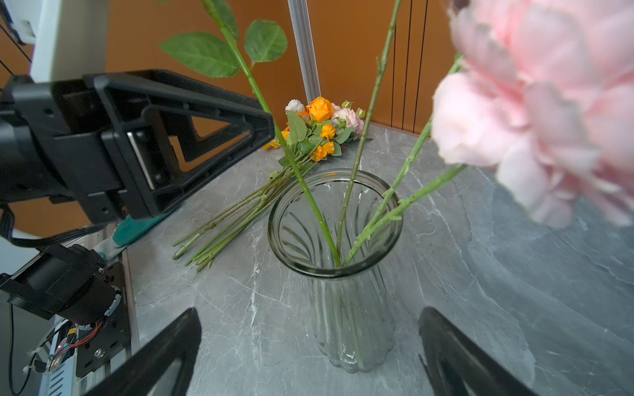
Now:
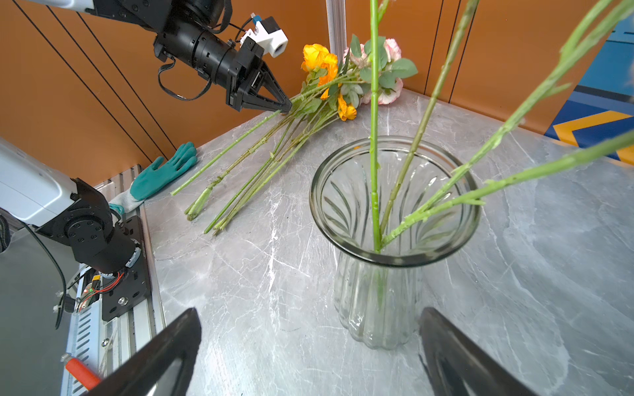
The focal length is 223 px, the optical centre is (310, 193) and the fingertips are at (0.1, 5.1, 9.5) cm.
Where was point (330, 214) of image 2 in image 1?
[287, 240]
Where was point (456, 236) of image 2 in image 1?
[383, 247]
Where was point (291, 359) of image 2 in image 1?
[273, 395]
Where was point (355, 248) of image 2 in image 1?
[305, 267]
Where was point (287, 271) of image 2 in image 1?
[269, 303]
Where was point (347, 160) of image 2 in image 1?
[303, 192]
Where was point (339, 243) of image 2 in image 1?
[289, 263]
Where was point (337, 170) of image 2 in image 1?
[295, 202]
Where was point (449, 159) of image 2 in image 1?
[380, 184]
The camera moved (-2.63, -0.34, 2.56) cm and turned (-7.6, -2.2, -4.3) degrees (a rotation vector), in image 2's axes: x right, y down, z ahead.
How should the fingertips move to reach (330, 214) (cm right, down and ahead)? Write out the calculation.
Same point in image 1: (287, 240)
Lens distortion: small
Without the rotation = (287, 240) rotated by (7.6, 2.2, 4.3) degrees = (294, 208)
Parallax in x = 294 - 330 = -36 px
Pixels from centre = 294 - 310 = -16 px
Depth = (focal length * move right - pixels from centre * move ahead) / parallax = (223 * (-2.63) - (-16) * 2.56) / (-36) = (-586.49 - (-40.96)) / (-36) = -545.53 / (-36) = 15.2 cm
Right of the camera = (x - centre x) * depth / focal length = (330 - 310) * 15.2 / 223 = 1.4 cm
Down from the camera = (y - centre y) * depth / focal length = (214 - 193) * 15.2 / 223 = 1.4 cm
From the fingertips = (right, down, depth) - fingertips = (1.4, 1.4, 15.2) - (0.1, 5.1, 9.5) = (1.3, -3.7, 5.7) cm
Between the fingers? no
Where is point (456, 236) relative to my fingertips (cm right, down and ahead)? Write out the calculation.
Same point in image 1: (383, 247)
Lens distortion: small
Without the rotation = (383, 247) rotated by (7.6, 2.2, 4.3) degrees = (388, 223)
Parallax in x = 388 - 456 = -68 px
Pixels from centre = 388 - 310 = 78 px
Depth = (focal length * move right - pixels from centre * move ahead) / parallax = (223 * (-2.63) - 78 * 2.56) / (-68) = (-586.49 - 199.68) / (-68) = -786.17 / (-68) = 11.6 cm
Right of the camera = (x - centre x) * depth / focal length = (456 - 310) * 11.6 / 223 = 7.6 cm
Down from the camera = (y - centre y) * depth / focal length = (236 - 193) * 11.6 / 223 = 2.2 cm
From the fingertips = (right, down, depth) - fingertips = (7.6, 2.2, 11.6) - (0.1, 5.1, 9.5) = (7.5, -2.9, 2.1) cm
Between the fingers? no
